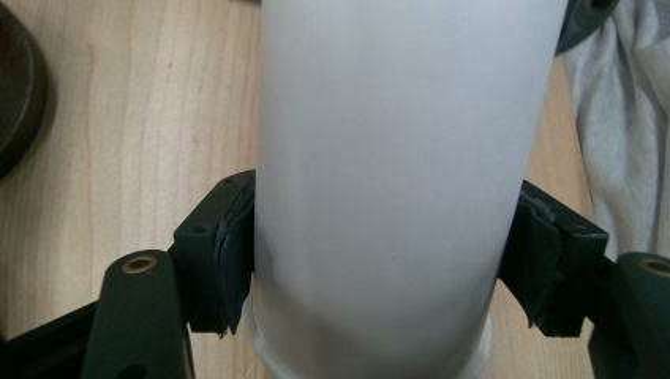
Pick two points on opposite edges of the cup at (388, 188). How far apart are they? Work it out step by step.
True span ~ 5.5 cm
Endpoints: (257, 184), (519, 192)
Span in pixels = sqrt((519 - 257)**2 + (192 - 184)**2) = 262 px
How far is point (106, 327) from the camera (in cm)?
5.1
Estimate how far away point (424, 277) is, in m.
0.066
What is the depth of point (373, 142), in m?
0.058
